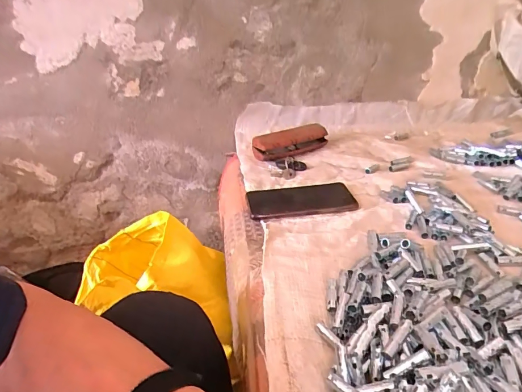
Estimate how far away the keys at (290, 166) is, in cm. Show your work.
Opposite edges: (270, 173), (306, 164)
Real size ≈ 7.0 cm
Size in the image = sqrt((306 - 270)^2 + (173 - 164)^2) = 37 px
Focal length ≈ 370 px
Distance = focal length * real size / size in the image = 370 * 7.0 / 37 = 70.0 cm
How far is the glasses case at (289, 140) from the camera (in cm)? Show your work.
Opposite edges: (252, 151), (327, 134)
Real size ≈ 15.7 cm
Size in the image = sqrt((327 - 252)^2 + (151 - 134)^2) = 77 px
Distance = focal length * real size / size in the image = 370 * 15.7 / 77 = 75.4 cm
